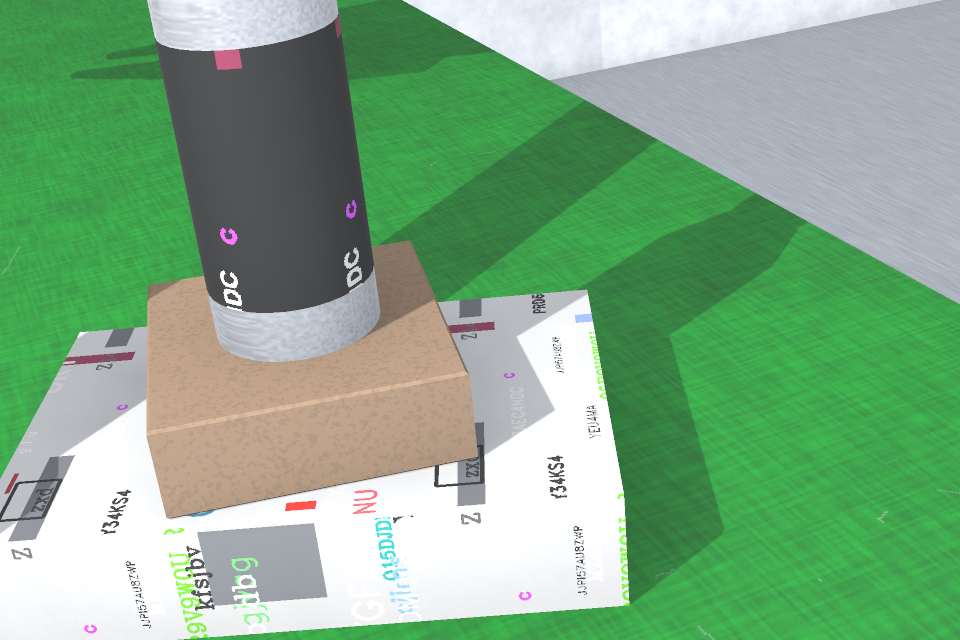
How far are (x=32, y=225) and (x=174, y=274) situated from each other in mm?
107

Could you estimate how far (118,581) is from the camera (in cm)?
34.7

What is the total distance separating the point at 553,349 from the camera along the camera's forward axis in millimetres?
405

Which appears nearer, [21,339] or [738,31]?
[21,339]

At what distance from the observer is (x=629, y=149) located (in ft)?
2.12

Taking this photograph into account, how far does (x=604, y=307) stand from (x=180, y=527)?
8.38 inches

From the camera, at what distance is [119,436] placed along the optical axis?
15.09 inches

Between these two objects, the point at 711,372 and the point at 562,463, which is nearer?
the point at 562,463

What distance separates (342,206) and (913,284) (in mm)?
250

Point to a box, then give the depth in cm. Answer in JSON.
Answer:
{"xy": [304, 406], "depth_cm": 33.8}

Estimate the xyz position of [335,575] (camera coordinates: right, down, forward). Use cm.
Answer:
(-3.8, 6.7, 34.7)

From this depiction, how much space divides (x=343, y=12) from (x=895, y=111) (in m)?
2.18

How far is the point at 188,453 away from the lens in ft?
1.10

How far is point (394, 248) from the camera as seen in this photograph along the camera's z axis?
41.6 centimetres

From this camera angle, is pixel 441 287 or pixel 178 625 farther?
pixel 441 287

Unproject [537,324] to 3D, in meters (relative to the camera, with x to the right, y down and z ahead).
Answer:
(0.018, 0.001, 0.421)

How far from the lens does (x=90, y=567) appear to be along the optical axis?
1.132ft

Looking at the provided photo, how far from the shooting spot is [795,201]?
2486 millimetres
